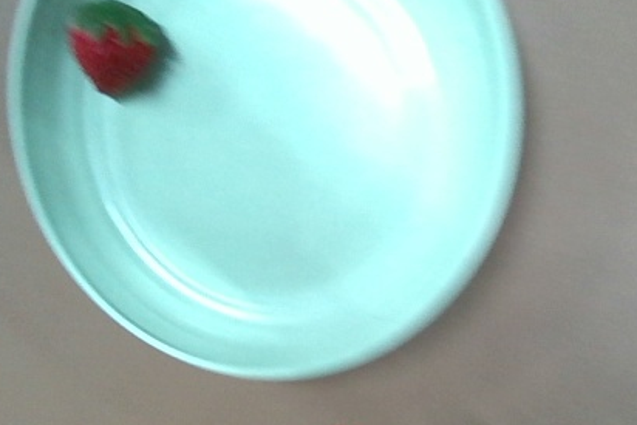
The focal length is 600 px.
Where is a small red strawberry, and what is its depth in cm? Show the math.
Position in the image: (116, 40)
Edges: (83, 70), (140, 13)
Size in the image = √((140 - 83)² + (70 - 13)²) = 81 px
Physical size ≈ 3.1 cm
Depth = focal length · physical size / size in the image = 600 · 3.1 / 81 = 23.0 cm
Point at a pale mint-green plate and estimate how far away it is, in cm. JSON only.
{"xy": [285, 206], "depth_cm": 24.6}
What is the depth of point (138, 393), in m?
0.283
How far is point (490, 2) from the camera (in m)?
0.197
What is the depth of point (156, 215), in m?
0.256
